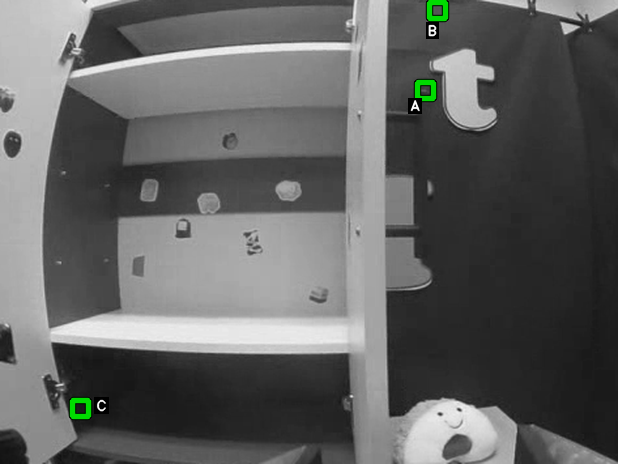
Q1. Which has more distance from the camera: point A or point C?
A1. point A

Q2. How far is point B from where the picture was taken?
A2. 1.091 metres

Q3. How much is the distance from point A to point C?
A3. 1.152 metres

